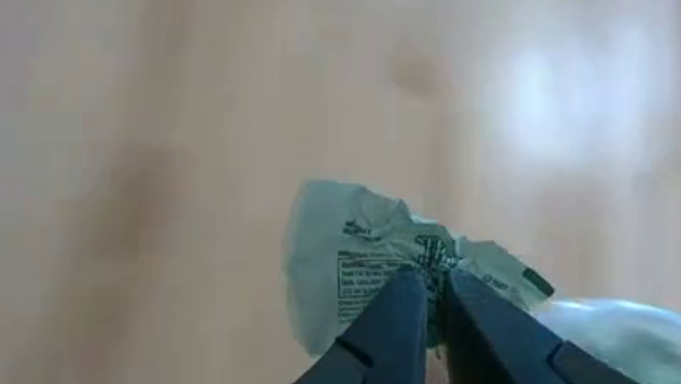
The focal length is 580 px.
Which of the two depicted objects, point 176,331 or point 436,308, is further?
point 176,331

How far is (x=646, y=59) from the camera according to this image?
319 millimetres

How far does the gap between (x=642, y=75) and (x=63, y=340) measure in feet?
1.014

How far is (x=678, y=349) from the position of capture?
22.0 centimetres

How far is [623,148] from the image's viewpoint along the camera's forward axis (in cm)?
29.4

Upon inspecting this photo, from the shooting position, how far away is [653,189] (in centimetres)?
30.5

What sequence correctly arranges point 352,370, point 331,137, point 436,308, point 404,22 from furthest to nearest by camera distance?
point 404,22, point 331,137, point 436,308, point 352,370

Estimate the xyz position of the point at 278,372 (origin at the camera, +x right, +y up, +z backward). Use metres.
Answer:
(-0.019, -0.055, -0.177)

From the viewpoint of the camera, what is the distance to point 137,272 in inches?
6.32

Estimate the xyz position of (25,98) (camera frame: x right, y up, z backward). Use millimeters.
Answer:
(-79, 23, -153)

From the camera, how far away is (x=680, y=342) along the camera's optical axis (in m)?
0.222

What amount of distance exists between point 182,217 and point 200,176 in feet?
0.043

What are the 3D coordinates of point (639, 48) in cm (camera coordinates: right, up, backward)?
(17.0, 8.2, -31.6)

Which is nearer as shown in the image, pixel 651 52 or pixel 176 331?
pixel 176 331

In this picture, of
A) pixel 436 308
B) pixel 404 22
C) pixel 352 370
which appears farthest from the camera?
pixel 404 22

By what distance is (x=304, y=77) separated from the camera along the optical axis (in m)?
0.197

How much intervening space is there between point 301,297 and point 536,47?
0.674 feet

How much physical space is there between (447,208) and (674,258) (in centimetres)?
17.3

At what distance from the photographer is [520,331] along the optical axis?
75 millimetres

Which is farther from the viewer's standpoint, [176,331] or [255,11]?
[255,11]

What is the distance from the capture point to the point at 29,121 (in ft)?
0.499
